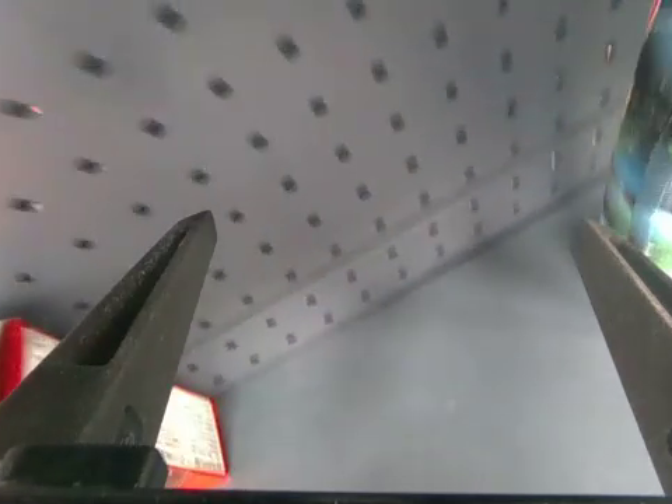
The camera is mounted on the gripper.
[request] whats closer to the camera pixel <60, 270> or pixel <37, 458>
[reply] pixel <37, 458>
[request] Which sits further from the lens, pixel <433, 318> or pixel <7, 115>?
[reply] pixel <433, 318>
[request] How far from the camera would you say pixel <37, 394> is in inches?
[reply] 2.9
